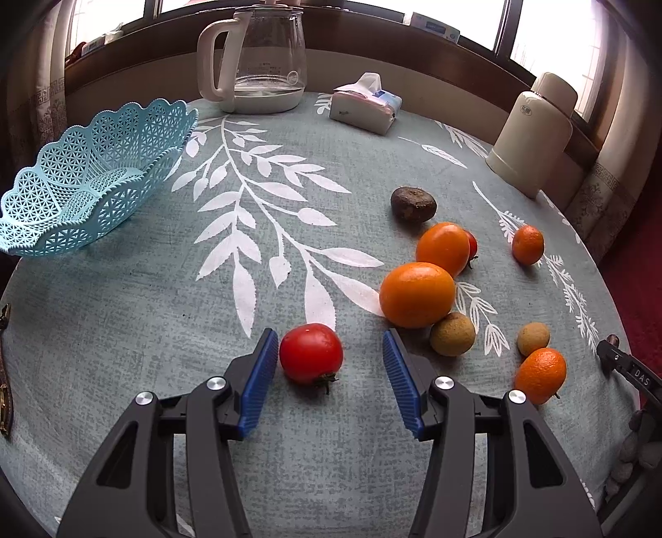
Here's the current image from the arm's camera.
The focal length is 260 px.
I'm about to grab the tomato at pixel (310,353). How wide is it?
2.9 cm
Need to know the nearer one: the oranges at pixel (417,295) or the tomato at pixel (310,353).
the tomato
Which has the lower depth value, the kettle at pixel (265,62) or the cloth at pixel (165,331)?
the cloth
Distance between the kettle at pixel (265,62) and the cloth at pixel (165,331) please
38.7 cm
